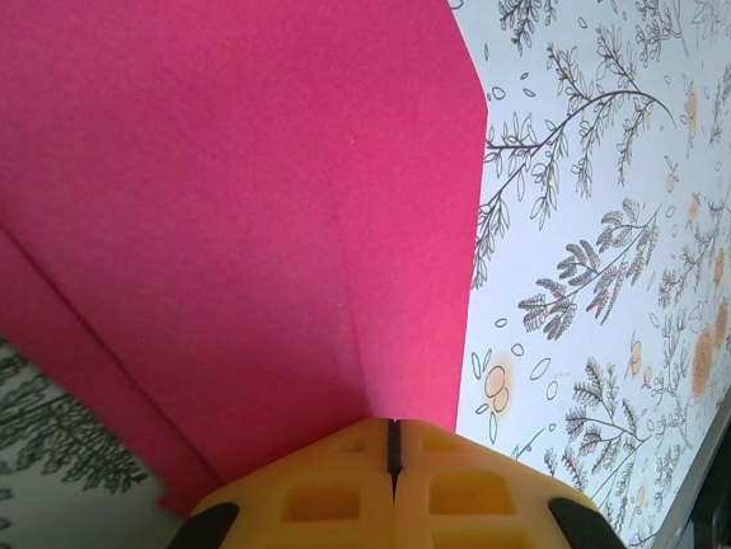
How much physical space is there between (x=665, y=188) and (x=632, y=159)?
0.04 metres

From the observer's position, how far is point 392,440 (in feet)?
0.27

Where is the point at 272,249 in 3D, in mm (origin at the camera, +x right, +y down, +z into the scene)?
(-14, -4, 77)

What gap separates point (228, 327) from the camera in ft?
0.24

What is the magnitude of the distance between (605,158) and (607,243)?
0.03 m

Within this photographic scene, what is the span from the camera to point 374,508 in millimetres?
63

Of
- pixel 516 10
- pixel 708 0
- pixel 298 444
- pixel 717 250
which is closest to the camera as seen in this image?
pixel 298 444

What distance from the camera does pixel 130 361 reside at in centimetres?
6.5

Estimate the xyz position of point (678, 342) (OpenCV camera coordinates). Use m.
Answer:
(0.149, 0.033, 0.230)

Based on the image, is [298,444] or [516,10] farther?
[516,10]

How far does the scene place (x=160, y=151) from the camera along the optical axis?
0.212 feet

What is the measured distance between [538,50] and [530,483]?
0.349 ft

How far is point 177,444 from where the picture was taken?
0.07m

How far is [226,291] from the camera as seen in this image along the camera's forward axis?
0.07 m

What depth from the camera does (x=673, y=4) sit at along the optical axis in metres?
0.19

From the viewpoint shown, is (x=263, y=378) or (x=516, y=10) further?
(x=516, y=10)

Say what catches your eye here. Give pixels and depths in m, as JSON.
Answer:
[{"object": "flowered bench", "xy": [608, 276], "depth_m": 0.167}, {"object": "pink paper", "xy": [226, 212], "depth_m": 0.072}]

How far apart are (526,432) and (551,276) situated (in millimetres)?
45
